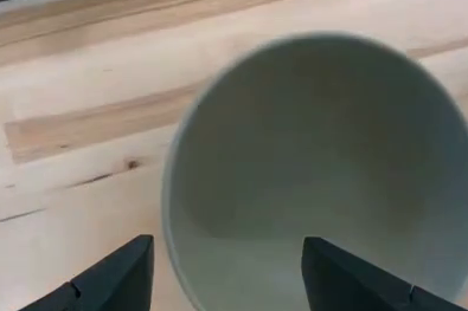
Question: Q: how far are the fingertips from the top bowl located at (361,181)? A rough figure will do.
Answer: 6 inches

